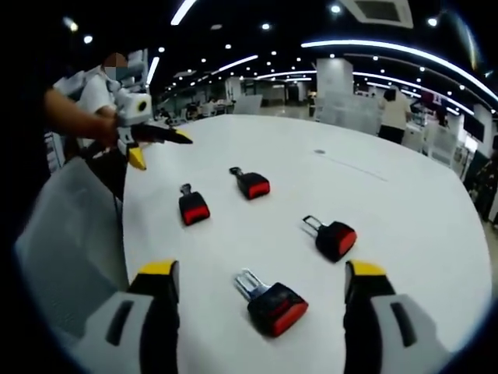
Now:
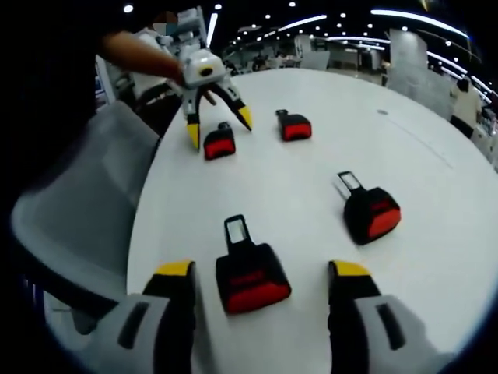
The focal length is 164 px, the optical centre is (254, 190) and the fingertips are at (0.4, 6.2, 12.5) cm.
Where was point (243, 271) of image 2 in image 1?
[272, 305]
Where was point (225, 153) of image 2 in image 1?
[201, 218]
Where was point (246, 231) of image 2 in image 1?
[256, 280]
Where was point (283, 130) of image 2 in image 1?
[247, 190]
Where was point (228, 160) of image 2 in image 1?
[205, 224]
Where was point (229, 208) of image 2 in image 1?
[227, 266]
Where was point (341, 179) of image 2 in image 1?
[306, 223]
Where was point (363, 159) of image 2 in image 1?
[316, 200]
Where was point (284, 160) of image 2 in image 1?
[253, 216]
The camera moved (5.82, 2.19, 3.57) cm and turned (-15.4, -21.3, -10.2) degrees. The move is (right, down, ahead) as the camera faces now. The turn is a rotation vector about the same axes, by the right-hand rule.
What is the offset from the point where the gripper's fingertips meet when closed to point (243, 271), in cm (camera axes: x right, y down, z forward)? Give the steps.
In image 1: (272, 305)
Lens distortion: large, but it has little effect on this depth
With the camera's turn undone = (272, 305) rotated by (15.4, 21.3, 10.2) degrees = (315, 262)
Shift in x = 315 − 243 = 72 px
Pixels from centre = 315 − 254 = 61 px
Depth = (focal length × move right − pixels from centre × move ahead) / shift = (164 × 5.82 − 61 × 3.57) / 72 = (954.48 − 217.77) / 72 = 736.71 / 72 = 10.2 cm
Right of the camera ≈ -0.8 cm
Down from the camera ≈ 5.5 cm
Offset = (right, down, depth) − fingertips = (-0.8, 5.5, 10.2) − (0.4, 6.2, 12.5) = (-1.2, -0.7, -2.3) cm
If I closed now, would that point be between the fingertips? yes
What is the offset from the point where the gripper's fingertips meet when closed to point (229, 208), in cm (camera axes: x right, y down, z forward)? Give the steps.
In image 1: (227, 266)
Lens distortion: too large to triangulate
Depth by eye ≈ 18.1 cm
Right of the camera = (x − centre x) × depth / focal length = (229 − 254) × 18.1 / 164 = -2.8 cm
Down from the camera = (y − centre y) × depth / focal length = (208 − 190) × 18.1 / 164 = 2.0 cm
Offset = (right, down, depth) − fingertips = (-2.8, 2.0, 18.1) − (0.4, 6.2, 12.5) = (-3.2, -4.2, 5.6) cm
If I closed now, would that point be between the fingertips? no
